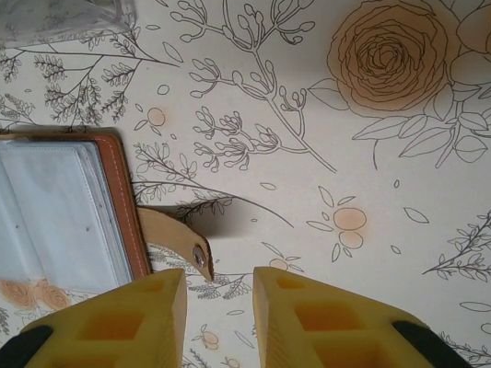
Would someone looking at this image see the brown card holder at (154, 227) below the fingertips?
no
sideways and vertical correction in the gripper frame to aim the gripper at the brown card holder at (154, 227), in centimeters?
left: 3.3 cm, then down: 4.6 cm
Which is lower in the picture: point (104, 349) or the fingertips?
point (104, 349)
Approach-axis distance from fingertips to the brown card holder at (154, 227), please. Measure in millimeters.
84 mm
